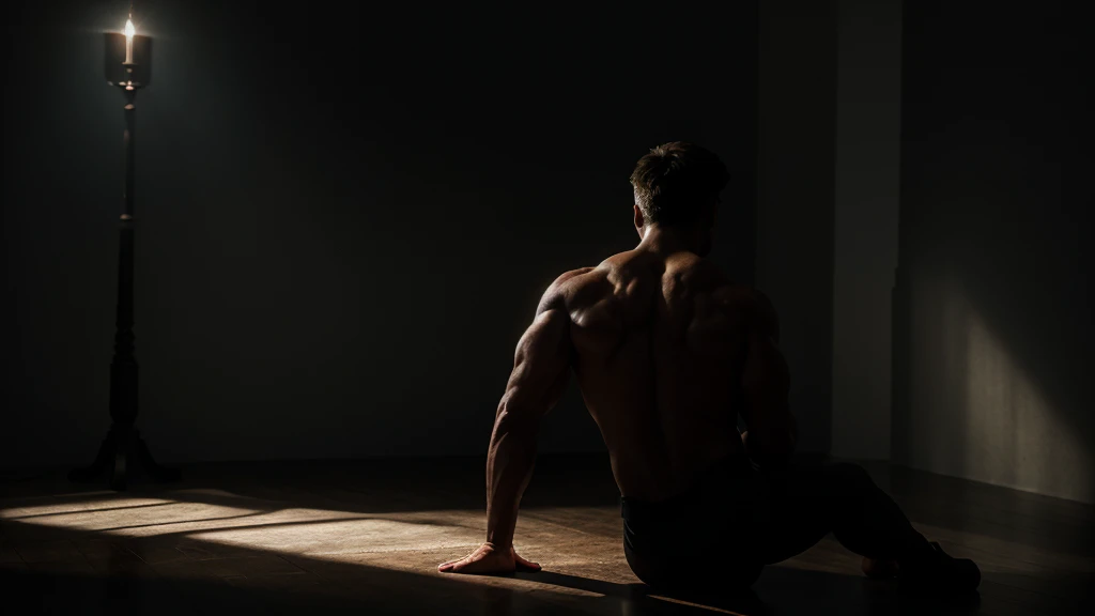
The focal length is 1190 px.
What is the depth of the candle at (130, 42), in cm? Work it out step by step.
Edge pixels: (130, 14), (130, 65)
True span ≈ 22.7 cm
Span in the image = 65 - 14 = 51 px
Distance = focal length × true span / span in the image = 1190 × 22.7 / 51 = 529.7 cm
